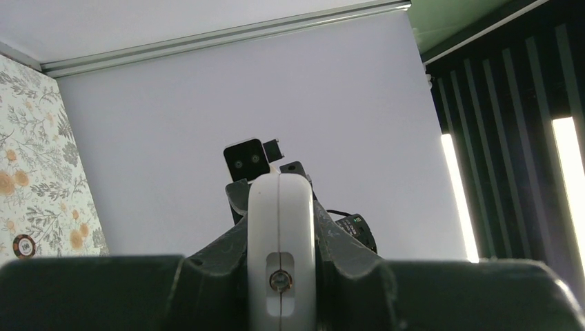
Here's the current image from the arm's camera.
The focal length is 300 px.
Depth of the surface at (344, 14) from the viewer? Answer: 78.9 centimeters
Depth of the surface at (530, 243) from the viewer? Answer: 193.5 centimeters
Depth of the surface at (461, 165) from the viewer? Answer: 239.8 centimeters
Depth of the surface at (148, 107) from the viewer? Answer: 73.8 centimeters
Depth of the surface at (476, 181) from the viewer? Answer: 224.2 centimeters
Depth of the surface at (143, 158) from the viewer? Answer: 73.5 centimeters
